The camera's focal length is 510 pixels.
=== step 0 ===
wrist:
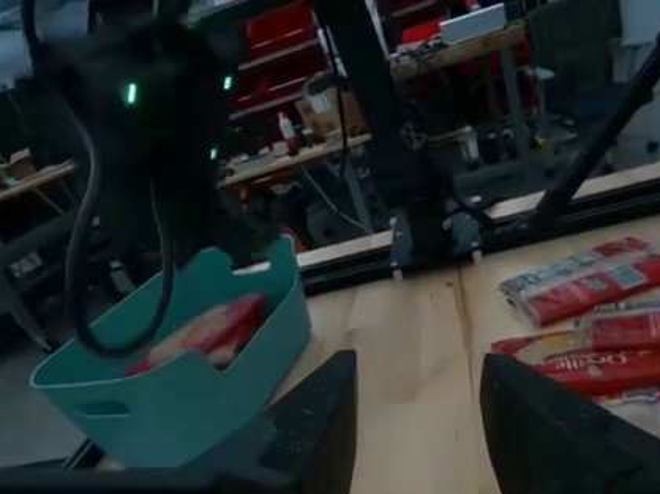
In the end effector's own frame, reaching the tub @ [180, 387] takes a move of 17.4 cm to the left, 16.2 cm down and 26.6 cm forward.
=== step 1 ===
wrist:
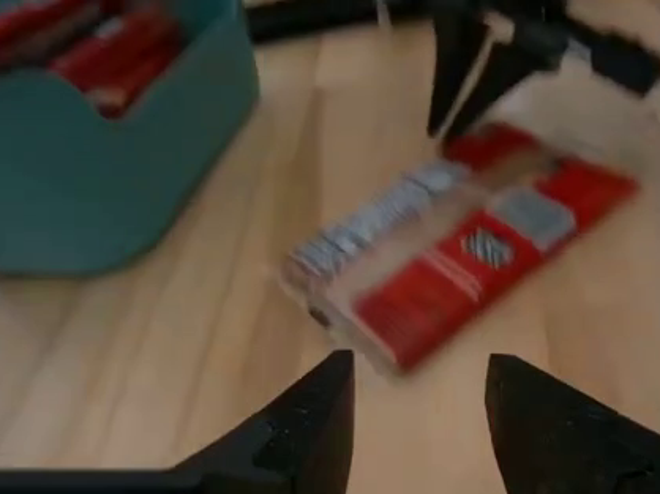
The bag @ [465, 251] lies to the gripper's right.
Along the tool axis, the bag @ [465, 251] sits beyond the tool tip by 14.6 cm.
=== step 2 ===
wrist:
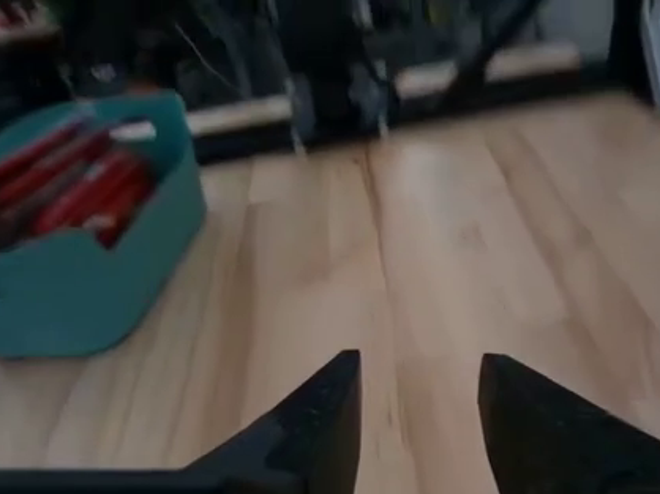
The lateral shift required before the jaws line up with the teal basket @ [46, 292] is 25.1 cm to the left.
